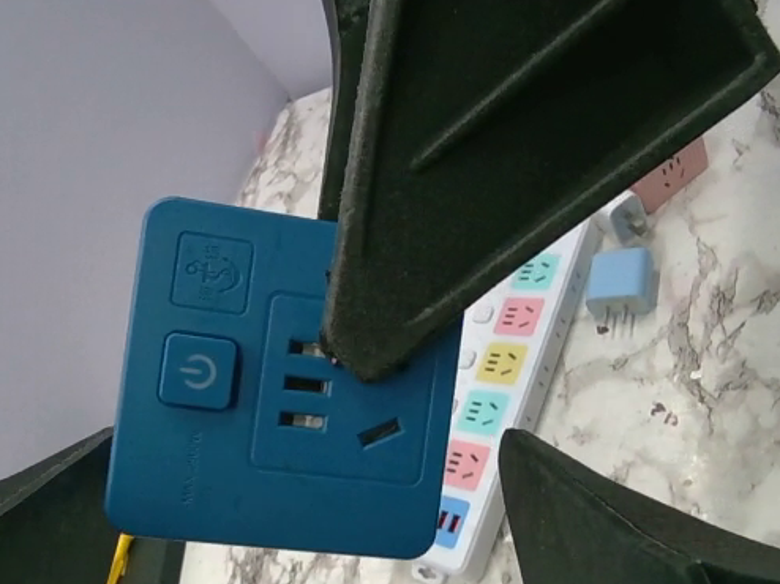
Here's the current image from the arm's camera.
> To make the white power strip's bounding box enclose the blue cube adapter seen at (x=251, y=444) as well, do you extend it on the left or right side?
left
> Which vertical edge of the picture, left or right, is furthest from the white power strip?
left
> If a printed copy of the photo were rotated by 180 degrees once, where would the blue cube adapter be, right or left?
right
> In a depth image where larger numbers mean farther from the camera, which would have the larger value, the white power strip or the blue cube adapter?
the white power strip
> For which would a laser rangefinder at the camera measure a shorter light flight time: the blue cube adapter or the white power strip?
the blue cube adapter
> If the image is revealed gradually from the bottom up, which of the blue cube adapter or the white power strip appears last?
the white power strip
